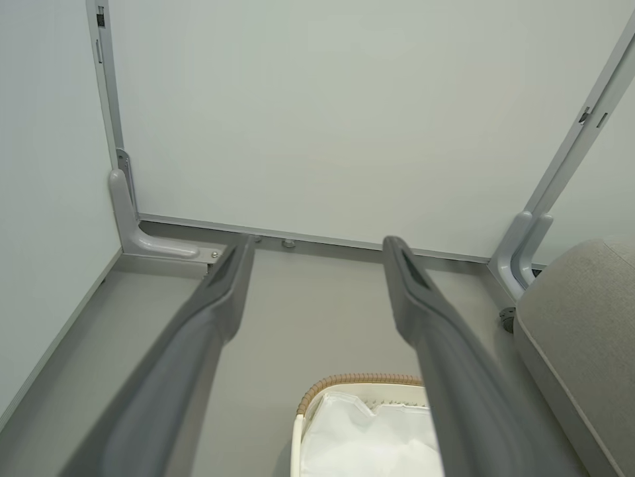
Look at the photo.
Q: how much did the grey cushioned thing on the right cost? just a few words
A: can't tell from the photo
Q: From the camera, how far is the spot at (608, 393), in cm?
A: 46.4
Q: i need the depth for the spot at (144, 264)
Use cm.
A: 72.6
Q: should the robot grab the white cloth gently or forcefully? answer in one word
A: gently
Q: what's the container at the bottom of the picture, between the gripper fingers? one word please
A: basket
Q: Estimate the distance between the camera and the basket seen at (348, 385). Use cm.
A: 44.3
